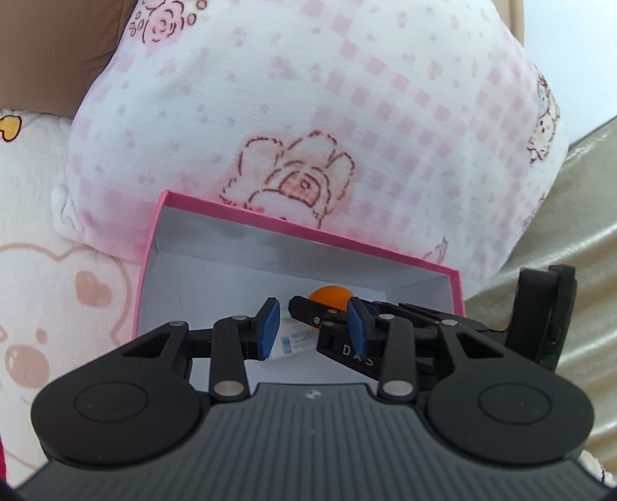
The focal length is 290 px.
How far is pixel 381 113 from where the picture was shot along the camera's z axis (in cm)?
21.0

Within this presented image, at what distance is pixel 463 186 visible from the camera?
0.283 metres

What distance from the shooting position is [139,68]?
0.148 meters

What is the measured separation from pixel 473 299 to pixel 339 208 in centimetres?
61.3

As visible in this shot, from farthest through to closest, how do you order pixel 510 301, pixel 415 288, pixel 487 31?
1. pixel 510 301
2. pixel 415 288
3. pixel 487 31

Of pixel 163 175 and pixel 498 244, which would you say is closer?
pixel 163 175

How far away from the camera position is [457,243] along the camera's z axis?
0.334 meters

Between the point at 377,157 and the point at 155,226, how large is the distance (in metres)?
0.181

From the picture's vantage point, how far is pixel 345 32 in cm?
16.5

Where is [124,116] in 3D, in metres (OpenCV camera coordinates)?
(-0.126, -0.081, 0.151)

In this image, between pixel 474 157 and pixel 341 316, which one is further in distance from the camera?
pixel 474 157

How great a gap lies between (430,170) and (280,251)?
0.164m

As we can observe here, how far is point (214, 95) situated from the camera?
16.6cm

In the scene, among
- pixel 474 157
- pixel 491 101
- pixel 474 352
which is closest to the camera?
pixel 474 352

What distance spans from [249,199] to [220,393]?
0.534 ft

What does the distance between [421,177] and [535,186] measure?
240 mm

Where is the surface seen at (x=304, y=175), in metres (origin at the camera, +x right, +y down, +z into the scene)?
(-0.005, -0.047, 0.215)

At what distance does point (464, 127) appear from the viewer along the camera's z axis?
0.781ft

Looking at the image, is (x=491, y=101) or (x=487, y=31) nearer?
(x=487, y=31)

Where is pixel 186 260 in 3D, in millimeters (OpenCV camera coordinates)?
(-110, 20, 236)

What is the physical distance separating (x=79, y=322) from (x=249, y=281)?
0.537 feet

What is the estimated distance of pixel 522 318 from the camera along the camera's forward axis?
123 mm

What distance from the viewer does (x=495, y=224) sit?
1.130 ft
